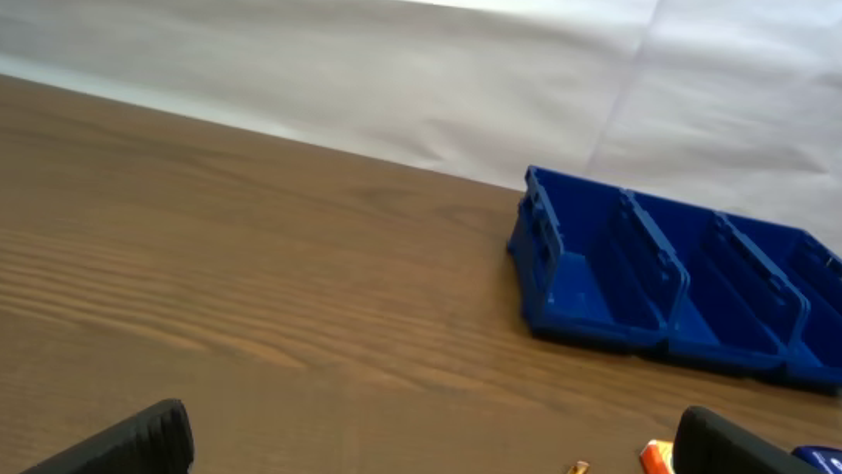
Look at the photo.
TCP advance needed to reach the blue three-compartment tray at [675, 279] (meters)	0.26
required lateral move for the blue three-compartment tray	right
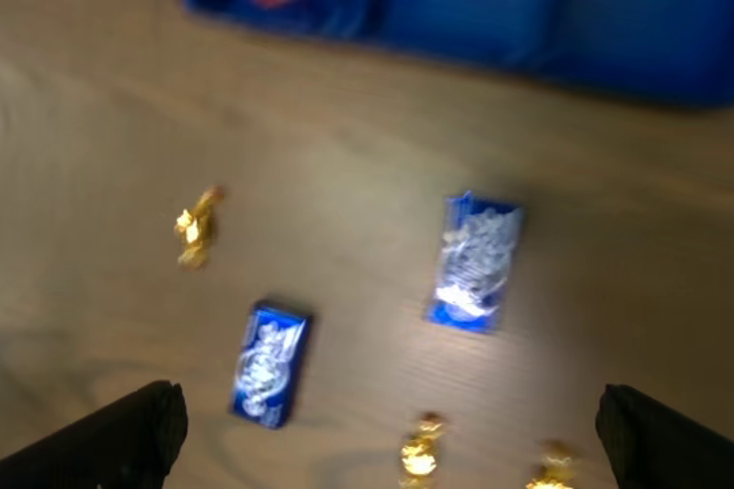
TCP advance needed to reach the blue candy pack at [484, 222] (meters)	0.16
required lateral move for the blue plastic three-compartment tray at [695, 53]	right
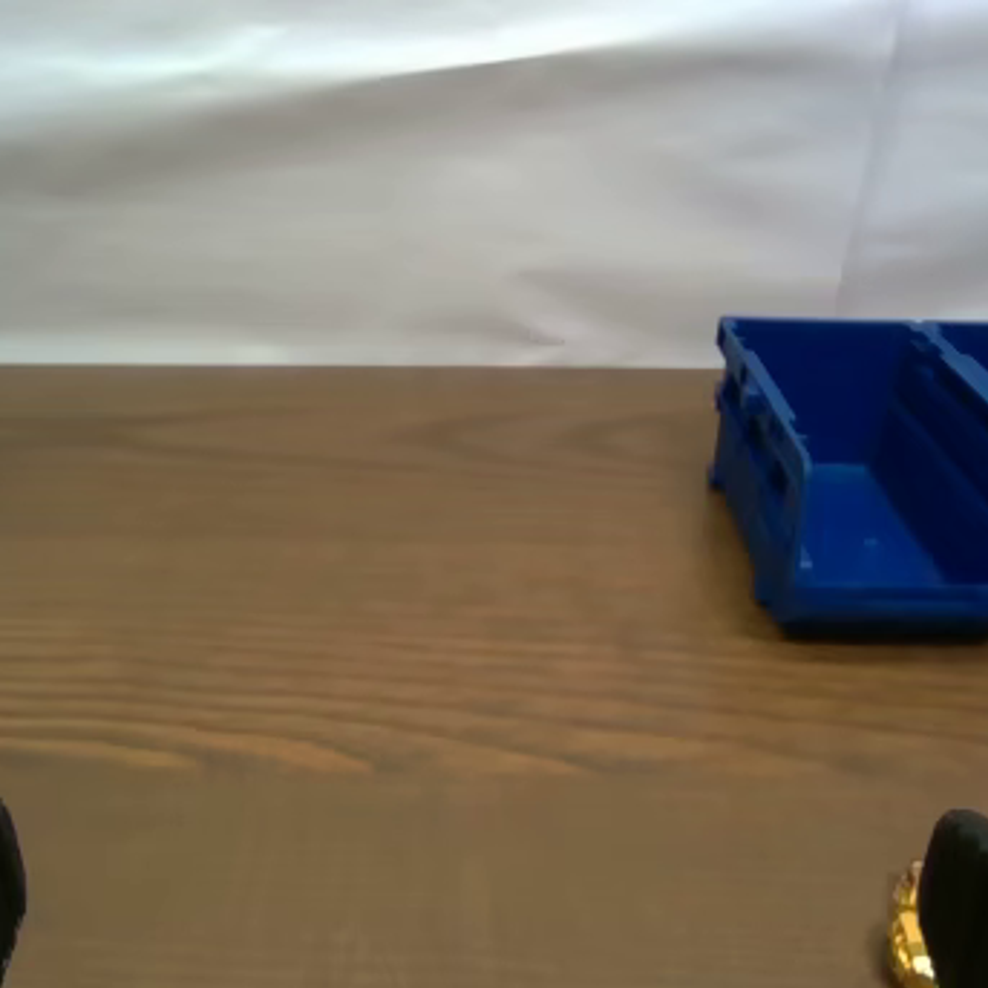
TCP advance needed to reach the blue three-compartment tray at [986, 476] (meters)	0.29
required lateral move for the blue three-compartment tray	right
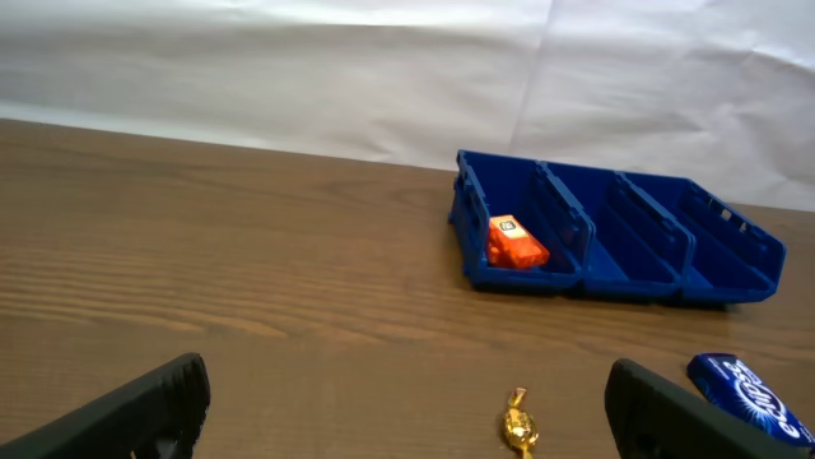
TCP advance needed to reach the blue three-compartment plastic tray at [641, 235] (meters)	0.33
required lateral move for the blue three-compartment plastic tray	right
